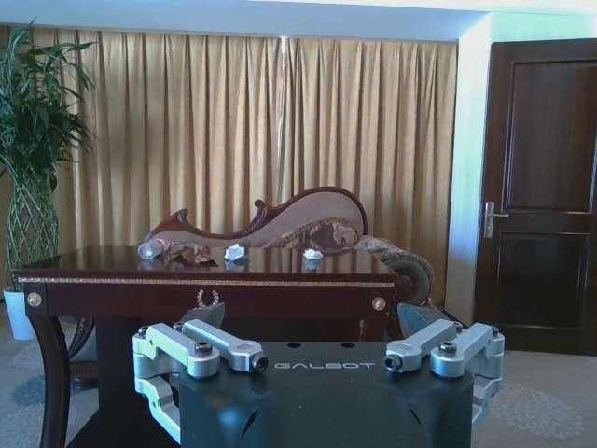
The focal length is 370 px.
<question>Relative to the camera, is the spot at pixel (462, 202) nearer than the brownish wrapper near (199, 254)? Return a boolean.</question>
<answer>false</answer>
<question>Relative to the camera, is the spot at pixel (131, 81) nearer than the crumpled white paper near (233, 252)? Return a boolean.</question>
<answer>false</answer>
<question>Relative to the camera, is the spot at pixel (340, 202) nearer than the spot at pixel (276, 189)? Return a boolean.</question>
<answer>true</answer>
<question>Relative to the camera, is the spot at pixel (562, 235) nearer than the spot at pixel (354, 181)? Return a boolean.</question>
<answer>true</answer>
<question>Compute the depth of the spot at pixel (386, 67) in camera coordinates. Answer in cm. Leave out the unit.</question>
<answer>325</answer>
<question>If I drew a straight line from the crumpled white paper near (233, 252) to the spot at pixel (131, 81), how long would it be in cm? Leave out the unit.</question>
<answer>255</answer>
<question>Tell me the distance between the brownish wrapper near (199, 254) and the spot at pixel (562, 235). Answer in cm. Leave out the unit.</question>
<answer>234</answer>
